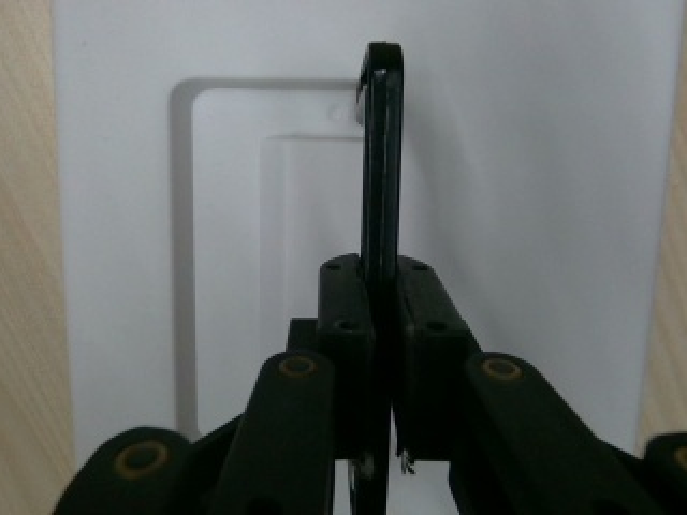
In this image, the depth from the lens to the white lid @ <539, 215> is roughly 0.163 m.
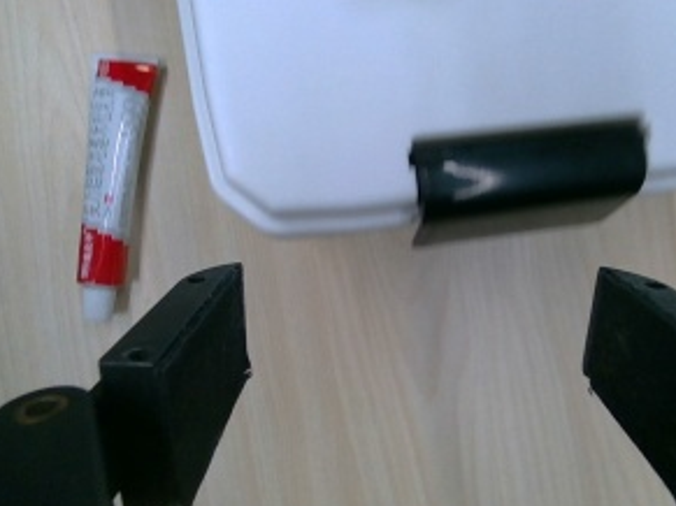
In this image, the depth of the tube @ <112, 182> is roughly 0.252 m.
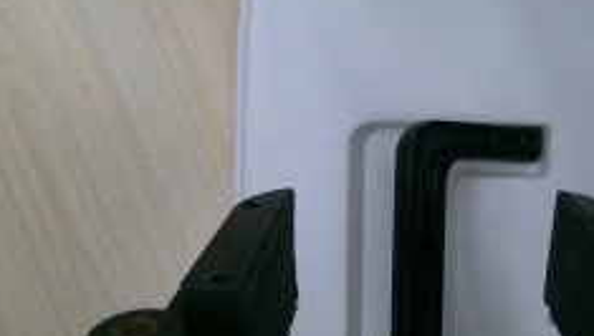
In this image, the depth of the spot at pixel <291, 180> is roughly 0.168 m.
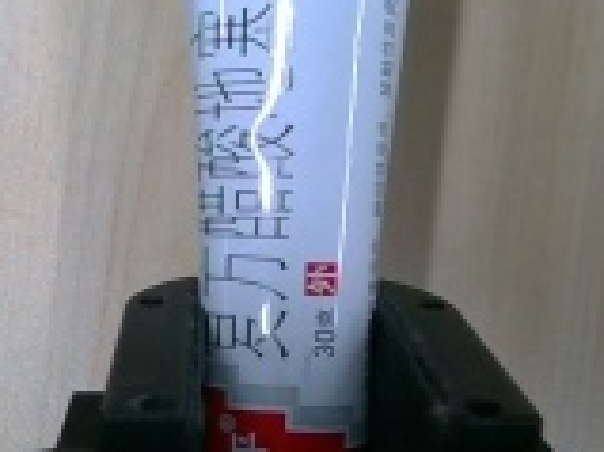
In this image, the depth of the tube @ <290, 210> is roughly 0.089 m.
